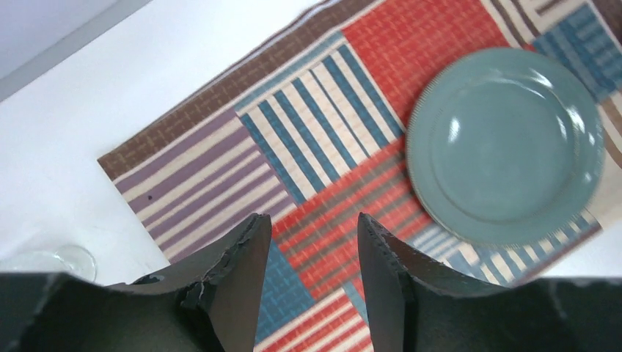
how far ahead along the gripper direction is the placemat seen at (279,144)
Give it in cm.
17.8
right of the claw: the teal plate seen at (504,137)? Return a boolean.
true
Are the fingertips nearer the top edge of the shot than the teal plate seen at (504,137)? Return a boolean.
false
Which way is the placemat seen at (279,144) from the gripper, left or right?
left
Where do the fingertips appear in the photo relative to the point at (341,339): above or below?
above
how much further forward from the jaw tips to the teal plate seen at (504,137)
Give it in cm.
18.7
